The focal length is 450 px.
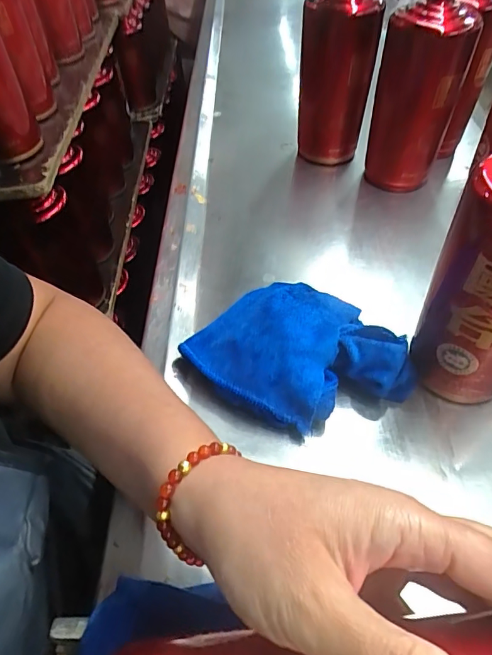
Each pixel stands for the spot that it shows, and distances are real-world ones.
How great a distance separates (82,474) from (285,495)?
29.8 centimetres

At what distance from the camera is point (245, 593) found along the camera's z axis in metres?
0.157

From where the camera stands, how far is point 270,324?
1.125ft

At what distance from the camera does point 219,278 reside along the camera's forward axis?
0.447m

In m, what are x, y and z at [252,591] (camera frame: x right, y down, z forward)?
(0.002, 0.091, 0.156)

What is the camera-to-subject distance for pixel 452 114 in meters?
0.490

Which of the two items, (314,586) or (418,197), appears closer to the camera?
(314,586)

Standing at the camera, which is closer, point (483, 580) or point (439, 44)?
point (483, 580)

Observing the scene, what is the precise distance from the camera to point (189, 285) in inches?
16.99

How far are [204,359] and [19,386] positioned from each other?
133 mm

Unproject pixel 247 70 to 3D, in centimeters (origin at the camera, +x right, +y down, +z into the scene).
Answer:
(0.4, -59.3, 103.8)

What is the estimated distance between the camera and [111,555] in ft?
0.919

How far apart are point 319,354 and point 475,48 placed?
366 millimetres

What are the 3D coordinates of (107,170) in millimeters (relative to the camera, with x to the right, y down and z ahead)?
(-234, -267, 765)

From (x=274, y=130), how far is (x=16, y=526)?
1159 mm

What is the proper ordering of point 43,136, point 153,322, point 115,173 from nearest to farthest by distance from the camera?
point 153,322 < point 43,136 < point 115,173

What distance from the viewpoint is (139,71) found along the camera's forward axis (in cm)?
87.7

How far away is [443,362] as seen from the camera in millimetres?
320

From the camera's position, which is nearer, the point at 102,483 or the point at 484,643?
the point at 484,643

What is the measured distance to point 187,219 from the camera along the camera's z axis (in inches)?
19.13

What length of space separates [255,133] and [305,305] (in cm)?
106.6

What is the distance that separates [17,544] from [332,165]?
1.650 feet

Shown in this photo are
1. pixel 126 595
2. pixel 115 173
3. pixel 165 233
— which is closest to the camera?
pixel 126 595
